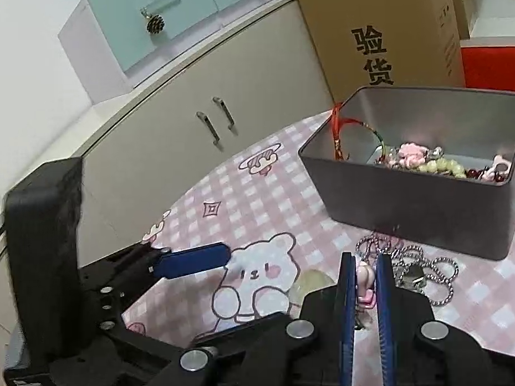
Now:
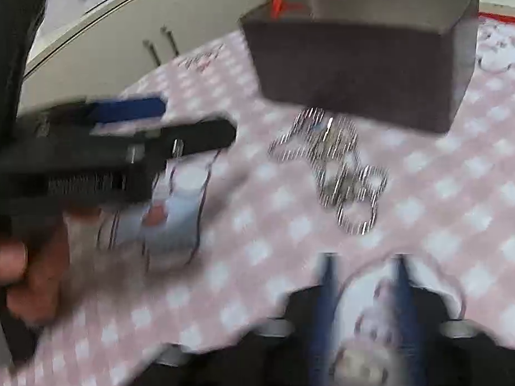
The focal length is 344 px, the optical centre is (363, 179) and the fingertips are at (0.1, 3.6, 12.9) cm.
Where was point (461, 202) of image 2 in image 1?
out of view
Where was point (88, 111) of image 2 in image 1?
[154, 259]
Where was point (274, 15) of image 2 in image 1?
[331, 137]
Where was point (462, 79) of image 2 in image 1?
out of view
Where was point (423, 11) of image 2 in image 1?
[477, 117]
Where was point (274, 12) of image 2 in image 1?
[331, 130]
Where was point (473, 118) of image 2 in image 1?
out of view
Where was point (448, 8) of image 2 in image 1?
[502, 120]
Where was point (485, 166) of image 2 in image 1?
out of view
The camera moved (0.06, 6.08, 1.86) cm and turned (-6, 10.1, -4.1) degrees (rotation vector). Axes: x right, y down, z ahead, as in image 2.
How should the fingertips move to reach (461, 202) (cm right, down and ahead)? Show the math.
Match in image 1: out of view, so can't triangulate
Depth ≈ 16.6 cm
Right of the camera ≈ 4.9 cm
Down from the camera ≈ 1.2 cm
Offset = (right, down, depth) - fingertips = (4.9, 1.2, 16.6) - (0.1, 3.6, 12.9) = (4.8, -2.4, 3.7) cm
Would closing now pinch that exact spot? no
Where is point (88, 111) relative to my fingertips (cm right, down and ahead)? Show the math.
Match in image 1: (154, 259)
Lens distortion: too large to triangulate
Depth ≈ 16.3 cm
Right of the camera ≈ -17.5 cm
Down from the camera ≈ -4.3 cm
Offset = (right, down, depth) - fingertips = (-17.5, -4.3, 16.3) - (0.1, 3.6, 12.9) = (-17.6, -7.9, 3.4) cm
Would closing now pinch that exact spot? no
